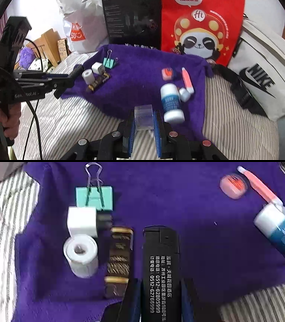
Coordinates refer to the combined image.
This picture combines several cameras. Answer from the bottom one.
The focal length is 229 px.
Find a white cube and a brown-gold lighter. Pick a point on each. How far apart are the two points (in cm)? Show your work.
White cube: at (82, 220), depth: about 21.3 cm
Brown-gold lighter: at (120, 263), depth: about 20.9 cm
Offset in the image plane: about 5.5 cm
Depth offset = 21.3 - 20.9 = 0.4 cm
Distance = sqrt(offset in the image plane^2 + depth offset^2) = sqrt(5.5^2 + 0.4^2) = 5.5 cm
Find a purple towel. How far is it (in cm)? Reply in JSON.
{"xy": [186, 177], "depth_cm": 30.6}
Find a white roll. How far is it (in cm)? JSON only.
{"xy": [81, 256], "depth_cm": 18.7}
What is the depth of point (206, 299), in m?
0.210
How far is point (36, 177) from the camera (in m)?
0.246
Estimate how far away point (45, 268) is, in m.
0.179
